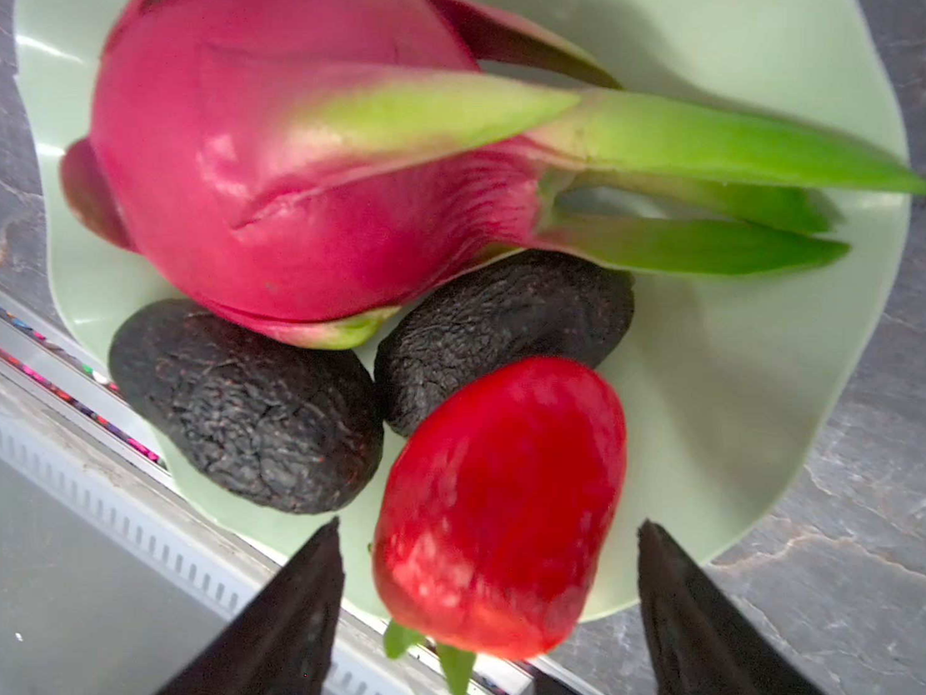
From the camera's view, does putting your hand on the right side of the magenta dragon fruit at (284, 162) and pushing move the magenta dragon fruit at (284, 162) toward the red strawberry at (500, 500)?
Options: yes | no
no
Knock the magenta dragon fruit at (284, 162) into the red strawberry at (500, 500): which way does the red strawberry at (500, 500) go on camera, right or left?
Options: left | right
right
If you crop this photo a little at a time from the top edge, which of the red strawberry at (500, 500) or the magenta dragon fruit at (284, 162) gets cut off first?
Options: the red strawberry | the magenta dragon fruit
the magenta dragon fruit
